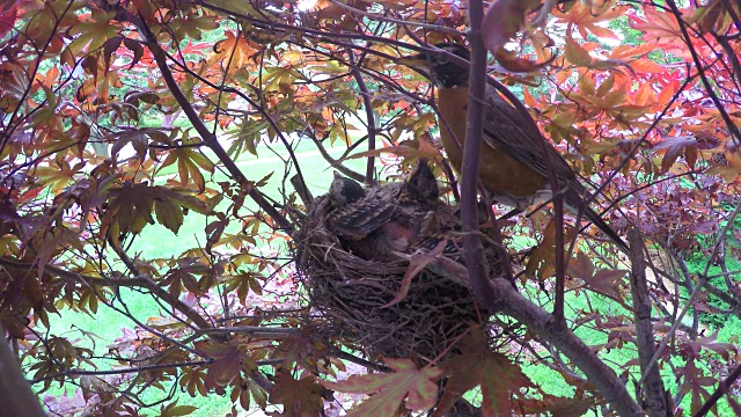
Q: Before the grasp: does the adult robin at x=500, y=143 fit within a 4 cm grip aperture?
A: No
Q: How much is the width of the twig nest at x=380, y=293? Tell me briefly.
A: Looks like 13.1 cm.
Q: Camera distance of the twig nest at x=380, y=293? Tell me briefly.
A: The depth is 62.4 cm.
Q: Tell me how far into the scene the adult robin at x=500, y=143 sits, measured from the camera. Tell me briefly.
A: That's 75.4 cm.
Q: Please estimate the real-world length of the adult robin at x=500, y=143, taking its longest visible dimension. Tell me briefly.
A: I'd put the adult robin at x=500, y=143 at 25.1 cm.
